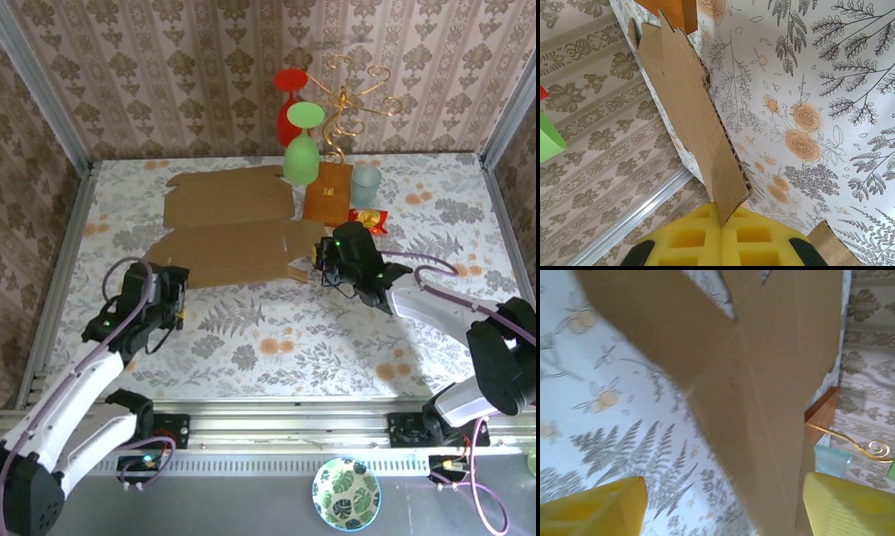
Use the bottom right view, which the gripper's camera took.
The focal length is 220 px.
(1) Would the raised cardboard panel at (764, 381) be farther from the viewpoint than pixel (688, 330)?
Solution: Yes
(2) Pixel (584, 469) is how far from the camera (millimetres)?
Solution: 173
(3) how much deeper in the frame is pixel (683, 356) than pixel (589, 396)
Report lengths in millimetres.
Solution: 36
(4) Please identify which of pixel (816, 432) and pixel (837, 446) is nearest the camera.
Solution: pixel (816, 432)
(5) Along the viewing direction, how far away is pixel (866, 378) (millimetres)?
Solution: 551
